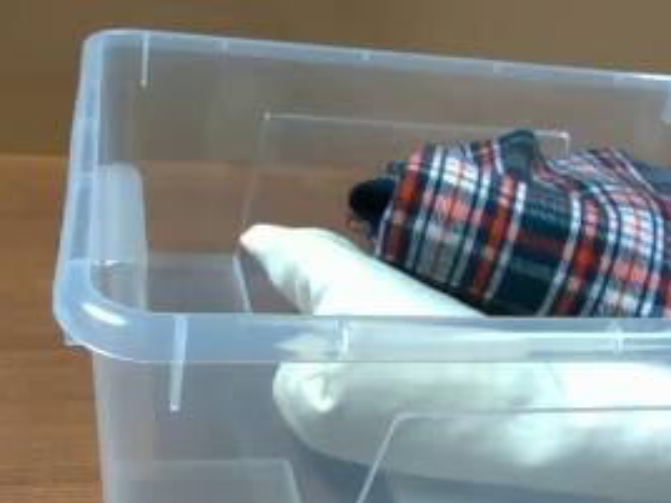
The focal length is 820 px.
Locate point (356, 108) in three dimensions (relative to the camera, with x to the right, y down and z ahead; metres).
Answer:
(0.011, -0.076, 0.436)

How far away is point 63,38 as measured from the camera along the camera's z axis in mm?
553

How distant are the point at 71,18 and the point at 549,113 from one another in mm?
323

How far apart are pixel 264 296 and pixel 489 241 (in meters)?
0.171

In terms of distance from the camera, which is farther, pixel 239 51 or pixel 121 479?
pixel 239 51

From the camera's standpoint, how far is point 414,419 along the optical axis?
220mm

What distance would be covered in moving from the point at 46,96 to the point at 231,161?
0.219m

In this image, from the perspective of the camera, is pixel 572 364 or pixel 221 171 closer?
pixel 572 364

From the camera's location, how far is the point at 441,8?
60.8cm

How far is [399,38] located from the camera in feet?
2.014

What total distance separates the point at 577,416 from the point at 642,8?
50.1 cm

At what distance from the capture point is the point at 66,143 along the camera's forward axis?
0.591 meters

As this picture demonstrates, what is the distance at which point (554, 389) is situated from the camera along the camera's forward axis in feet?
0.759

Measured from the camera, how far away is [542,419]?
236 mm

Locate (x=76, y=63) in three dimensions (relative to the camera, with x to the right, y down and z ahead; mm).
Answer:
(-184, -133, 564)

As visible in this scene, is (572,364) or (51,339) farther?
(51,339)

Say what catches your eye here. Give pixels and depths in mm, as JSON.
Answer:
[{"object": "plaid cloth", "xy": [647, 226], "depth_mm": 319}, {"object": "cream roll", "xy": [577, 414], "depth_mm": 237}]

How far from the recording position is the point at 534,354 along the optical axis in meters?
0.211
